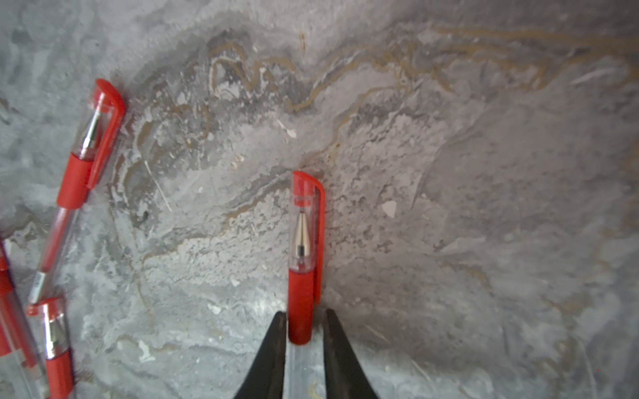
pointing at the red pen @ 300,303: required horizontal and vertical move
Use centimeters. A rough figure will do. 0 centimeters to the left and 1 centimeter up
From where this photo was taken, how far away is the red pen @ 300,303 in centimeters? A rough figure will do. 9 centimeters
